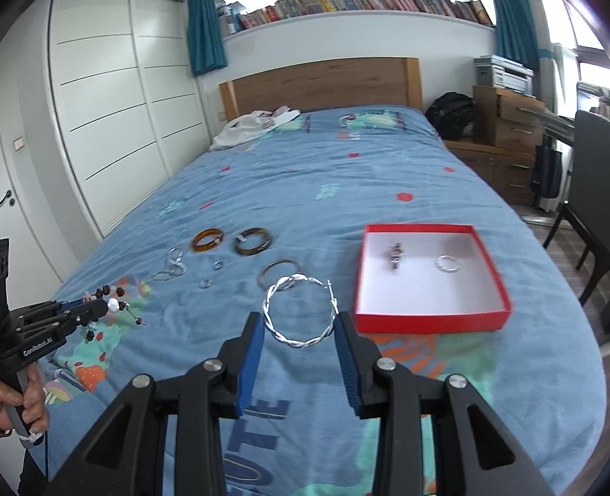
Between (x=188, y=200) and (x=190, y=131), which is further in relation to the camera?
(x=190, y=131)

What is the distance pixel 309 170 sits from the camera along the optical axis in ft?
2.524

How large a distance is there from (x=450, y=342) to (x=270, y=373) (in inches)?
8.74

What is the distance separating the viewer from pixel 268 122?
1.383 meters

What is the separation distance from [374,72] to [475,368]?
1837 mm

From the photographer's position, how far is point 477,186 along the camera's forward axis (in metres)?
0.583

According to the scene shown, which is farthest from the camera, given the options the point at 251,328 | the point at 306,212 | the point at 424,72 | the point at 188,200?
the point at 424,72

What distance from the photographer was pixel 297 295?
352mm

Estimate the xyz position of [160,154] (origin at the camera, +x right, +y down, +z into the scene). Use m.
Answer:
(-1.002, -0.657, 1.404)

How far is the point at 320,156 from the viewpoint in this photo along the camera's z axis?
88.9cm

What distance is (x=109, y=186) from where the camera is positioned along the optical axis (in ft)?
3.362

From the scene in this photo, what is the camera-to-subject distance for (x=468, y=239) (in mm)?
367

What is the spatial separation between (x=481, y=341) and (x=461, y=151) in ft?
4.982

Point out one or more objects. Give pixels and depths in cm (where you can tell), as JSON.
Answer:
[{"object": "red box", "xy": [431, 317], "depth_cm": 24.2}, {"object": "twisted silver hoop", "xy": [301, 311]}, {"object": "silver ring", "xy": [447, 264]}, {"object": "dark ring", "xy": [395, 256]}]

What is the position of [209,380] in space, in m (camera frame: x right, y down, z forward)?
(-0.031, 0.043, 0.067)

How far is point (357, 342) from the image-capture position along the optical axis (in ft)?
0.297

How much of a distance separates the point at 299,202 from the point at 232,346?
53.3 centimetres

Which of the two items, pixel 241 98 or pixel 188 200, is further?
pixel 241 98
